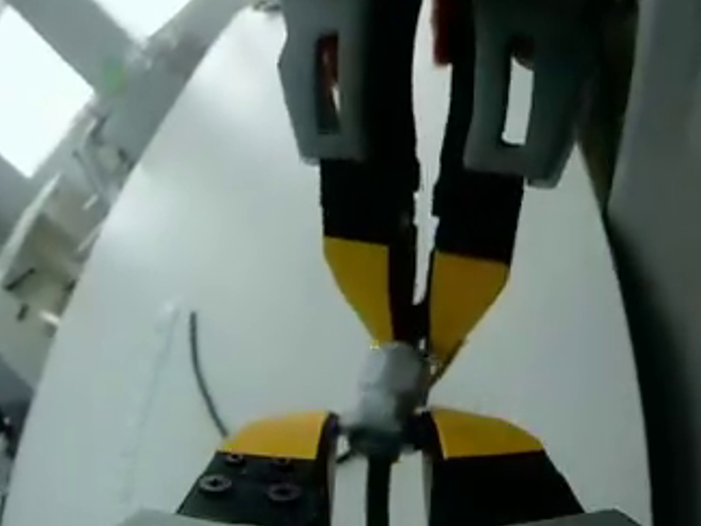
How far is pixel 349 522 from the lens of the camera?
31.8 centimetres

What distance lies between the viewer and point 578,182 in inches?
13.83

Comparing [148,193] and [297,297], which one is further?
[148,193]

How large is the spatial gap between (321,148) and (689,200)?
0.718 feet

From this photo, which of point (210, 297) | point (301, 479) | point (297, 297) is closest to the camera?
point (301, 479)

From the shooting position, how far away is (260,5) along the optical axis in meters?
1.349

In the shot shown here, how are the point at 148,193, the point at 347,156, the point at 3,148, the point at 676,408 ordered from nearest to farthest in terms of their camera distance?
the point at 347,156, the point at 676,408, the point at 148,193, the point at 3,148

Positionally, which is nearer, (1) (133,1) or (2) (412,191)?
(2) (412,191)

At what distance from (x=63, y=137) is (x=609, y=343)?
379.1 centimetres

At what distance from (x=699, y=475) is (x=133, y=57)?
3.034 m

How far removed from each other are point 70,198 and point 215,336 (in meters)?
2.991

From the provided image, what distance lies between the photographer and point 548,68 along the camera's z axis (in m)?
0.084

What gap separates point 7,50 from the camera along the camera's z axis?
93.43 inches

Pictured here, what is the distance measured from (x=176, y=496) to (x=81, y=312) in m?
0.677

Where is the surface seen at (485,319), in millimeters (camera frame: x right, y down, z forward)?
(105, 45, 345)

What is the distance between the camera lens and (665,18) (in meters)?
0.167

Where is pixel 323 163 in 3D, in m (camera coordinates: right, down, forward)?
(-0.007, -0.026, 0.120)

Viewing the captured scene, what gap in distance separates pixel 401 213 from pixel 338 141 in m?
0.025

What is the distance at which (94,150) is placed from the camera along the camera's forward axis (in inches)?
80.75

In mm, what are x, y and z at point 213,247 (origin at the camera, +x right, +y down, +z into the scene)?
(-210, -20, 680)

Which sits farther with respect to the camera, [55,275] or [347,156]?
[55,275]

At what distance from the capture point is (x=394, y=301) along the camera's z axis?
0.425 feet

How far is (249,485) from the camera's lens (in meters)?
0.078
